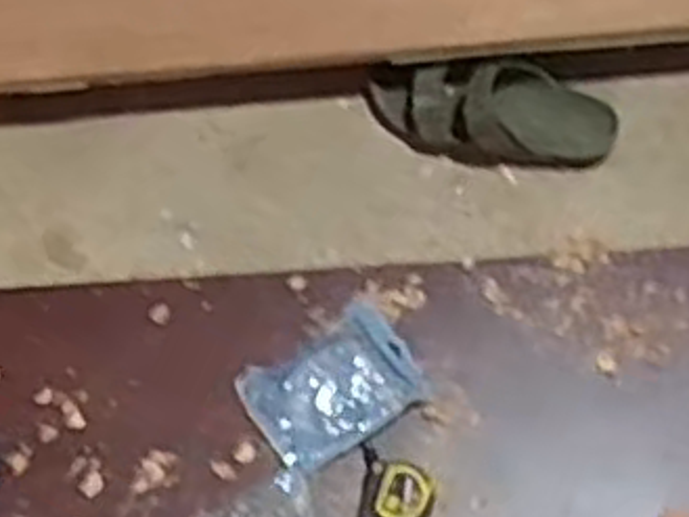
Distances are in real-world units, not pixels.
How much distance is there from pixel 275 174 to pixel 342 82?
0.441 ft

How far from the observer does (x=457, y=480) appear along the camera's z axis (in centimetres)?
124.5

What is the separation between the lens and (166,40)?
1391 millimetres

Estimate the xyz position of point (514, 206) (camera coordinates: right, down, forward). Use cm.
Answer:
(19.4, -6.0, 140.9)

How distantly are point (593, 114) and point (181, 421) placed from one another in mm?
590

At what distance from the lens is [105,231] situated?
55.90 inches

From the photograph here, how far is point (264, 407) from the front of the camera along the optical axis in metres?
1.276

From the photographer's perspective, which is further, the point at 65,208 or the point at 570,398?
the point at 65,208

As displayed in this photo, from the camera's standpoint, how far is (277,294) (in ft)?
4.470

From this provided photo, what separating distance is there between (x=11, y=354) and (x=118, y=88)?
325mm

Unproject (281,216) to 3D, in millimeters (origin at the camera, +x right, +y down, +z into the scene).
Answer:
(-73, -48, 1421)

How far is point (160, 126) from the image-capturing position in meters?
1.457

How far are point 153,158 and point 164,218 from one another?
0.261 ft

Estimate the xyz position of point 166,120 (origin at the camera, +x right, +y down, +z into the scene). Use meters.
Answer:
(-0.211, -0.163, 1.458)

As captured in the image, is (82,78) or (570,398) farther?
(82,78)

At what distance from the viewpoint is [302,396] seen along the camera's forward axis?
1.270 metres

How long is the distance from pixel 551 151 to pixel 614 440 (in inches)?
13.99

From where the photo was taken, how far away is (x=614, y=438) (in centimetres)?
125.8

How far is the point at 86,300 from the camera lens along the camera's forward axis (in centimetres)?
136.3

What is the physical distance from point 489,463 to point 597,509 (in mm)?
117
